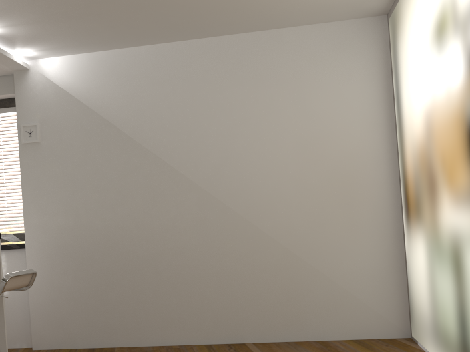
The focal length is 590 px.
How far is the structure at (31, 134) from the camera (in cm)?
559.5
